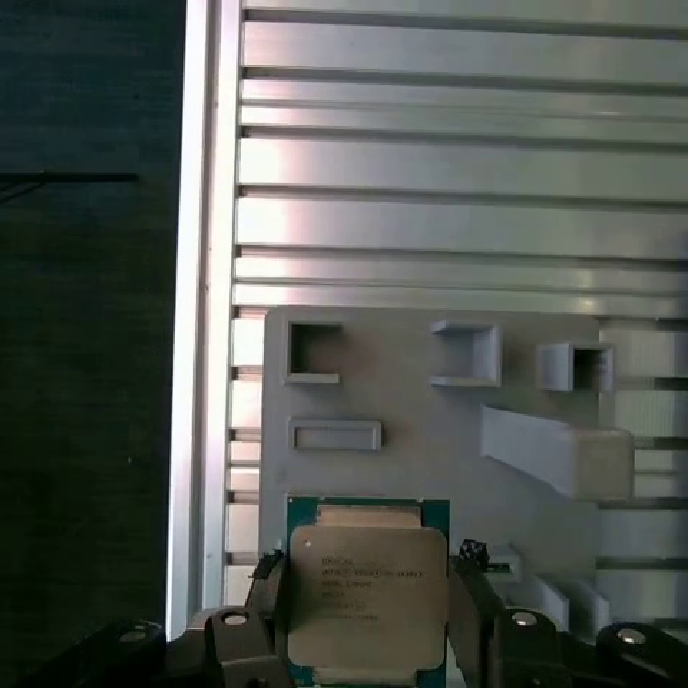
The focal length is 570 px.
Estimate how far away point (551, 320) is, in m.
0.370
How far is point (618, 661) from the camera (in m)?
0.104
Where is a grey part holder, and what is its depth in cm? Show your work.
Position in the image: (584, 462)
Endpoints: (550, 486), (561, 422)
Size in pixels = √((561 − 550)² + (486 − 422)²) = 65 px
Real size ≈ 2.8 cm
Distance = focal length × real size / size in pixels = 570 × 2.8 / 65 = 24.6 cm
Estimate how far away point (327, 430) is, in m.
0.354
